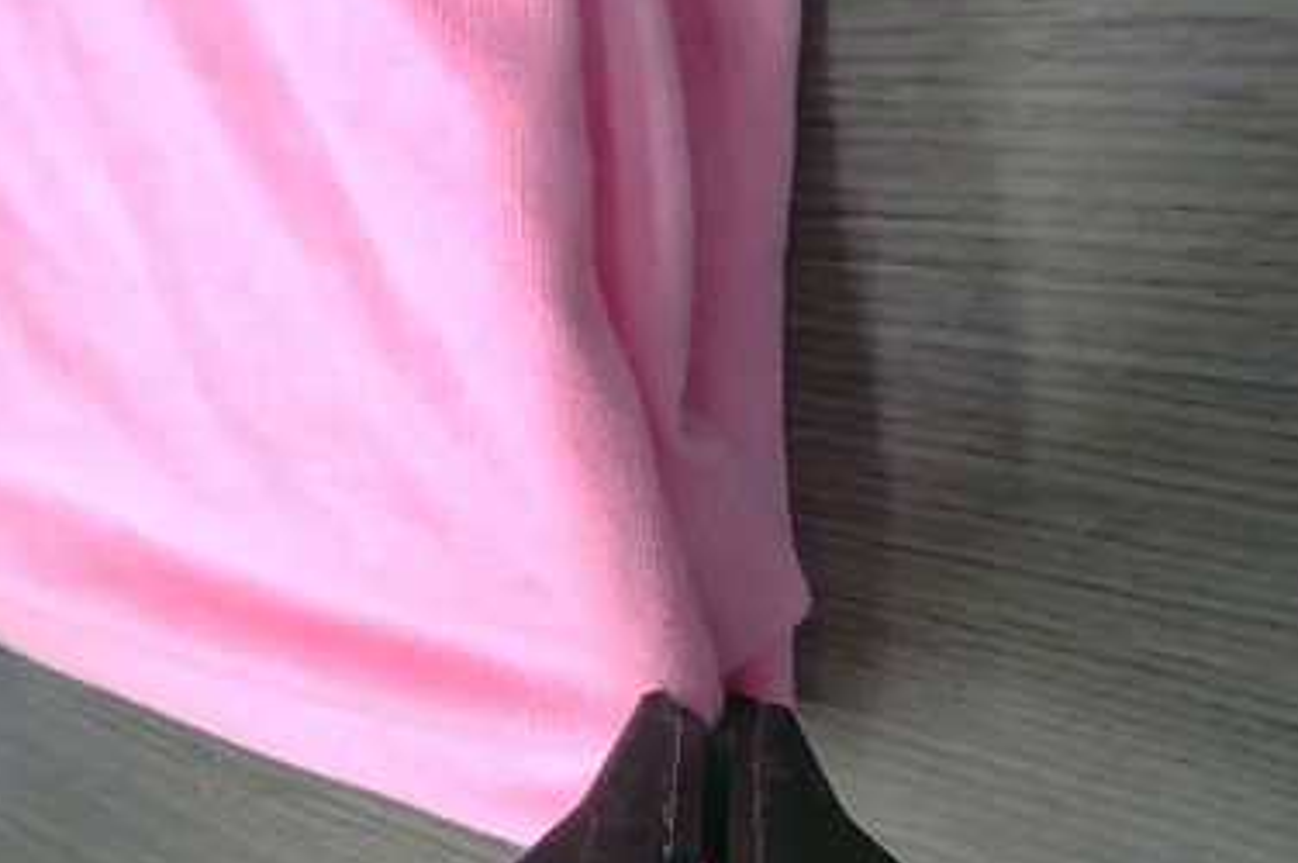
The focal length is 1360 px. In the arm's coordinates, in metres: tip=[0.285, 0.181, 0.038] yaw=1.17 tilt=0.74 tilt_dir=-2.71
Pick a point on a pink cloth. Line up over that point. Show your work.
Pink cloth: pixel (219, 170)
Going straight down, the gripper lands at: (843, 645)
Offset right in the picture: about -0.070 m
Offset up in the picture: about 0.055 m
Picture right, in the arm's axes = (cos(yaw), sin(yaw)) = (cos(1.17), sin(1.17)) = (0.390, 0.921)
Picture up, in the arm's axes = (-sin(yaw), cos(yaw)) = (-0.921, 0.390)
Move = offset right * picture right + offset up * picture up = -0.070 * (0.390, 0.921) + 0.055 * (-0.921, 0.390) = (-0.078, -0.043) m
Target = tip + move = (0.285, 0.181) + (-0.078, -0.043) = (0.207, 0.138) m
Length of the move = sqrt((-0.078)^2 + (-0.043)^2) = 0.089 m
Lined up already (within 0.02 m)? 0.089 >= 0.02, so no
